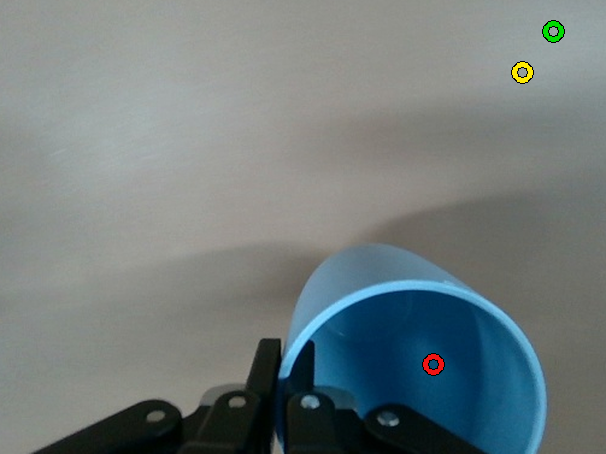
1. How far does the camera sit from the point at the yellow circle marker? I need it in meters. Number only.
0.261
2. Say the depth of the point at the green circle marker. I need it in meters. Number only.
0.256
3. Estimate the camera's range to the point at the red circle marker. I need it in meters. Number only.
0.209
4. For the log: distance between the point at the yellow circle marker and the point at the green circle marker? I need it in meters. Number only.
0.028
